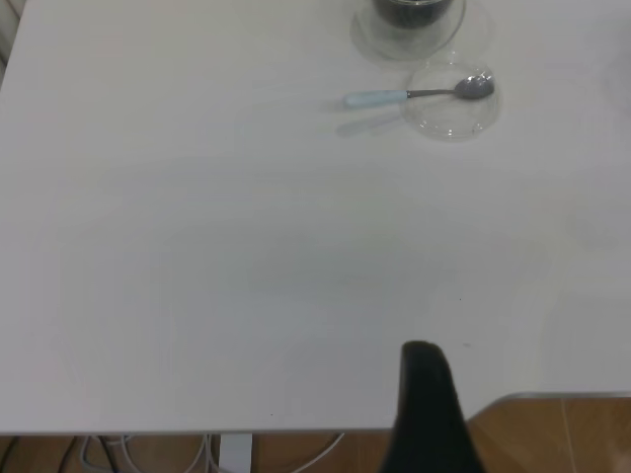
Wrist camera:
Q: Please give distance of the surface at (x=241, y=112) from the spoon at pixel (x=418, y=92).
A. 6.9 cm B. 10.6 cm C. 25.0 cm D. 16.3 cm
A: D
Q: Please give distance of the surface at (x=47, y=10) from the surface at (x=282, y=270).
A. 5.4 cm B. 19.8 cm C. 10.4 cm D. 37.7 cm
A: D
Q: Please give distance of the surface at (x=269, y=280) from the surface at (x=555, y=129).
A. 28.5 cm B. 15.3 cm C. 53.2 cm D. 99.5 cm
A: A
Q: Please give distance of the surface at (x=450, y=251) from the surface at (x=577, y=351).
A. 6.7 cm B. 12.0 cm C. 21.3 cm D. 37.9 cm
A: B
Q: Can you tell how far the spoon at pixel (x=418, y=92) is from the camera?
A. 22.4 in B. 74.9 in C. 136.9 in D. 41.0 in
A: A
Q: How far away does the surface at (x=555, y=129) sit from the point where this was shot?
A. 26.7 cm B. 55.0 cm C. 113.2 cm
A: B
